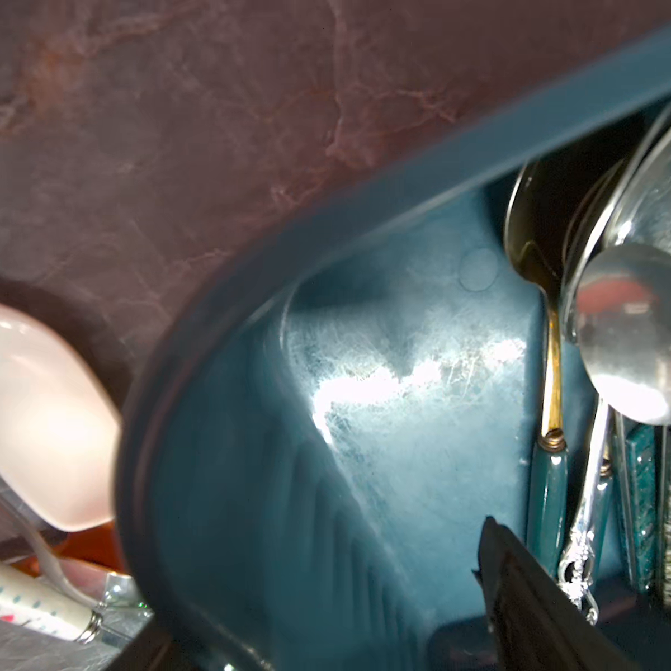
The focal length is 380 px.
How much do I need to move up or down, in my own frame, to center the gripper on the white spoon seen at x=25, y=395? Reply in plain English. The TCP, moving up or down in the tool frame to center on the white spoon seen at x=25, y=395, needs to go 3.1 centimeters up.
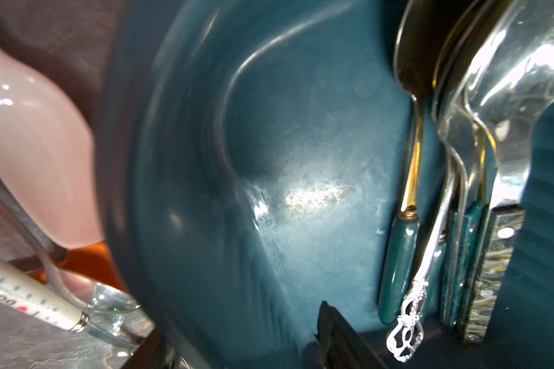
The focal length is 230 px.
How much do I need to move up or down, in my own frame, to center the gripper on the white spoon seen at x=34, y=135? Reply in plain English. The TCP, moving up or down in the tool frame to center on the white spoon seen at x=34, y=135, needs to go 6.8 centimeters up.
